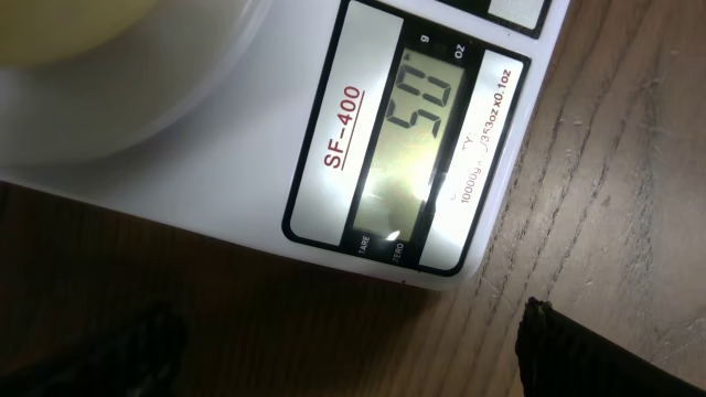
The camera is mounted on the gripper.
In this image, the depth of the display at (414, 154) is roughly 102 millimeters.
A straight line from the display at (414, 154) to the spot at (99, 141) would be 80 millimeters long.
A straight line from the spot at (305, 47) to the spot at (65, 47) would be 52 millimeters long.
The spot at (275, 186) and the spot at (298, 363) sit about 70 millimeters from each other.
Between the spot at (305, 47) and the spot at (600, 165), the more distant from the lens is the spot at (600, 165).
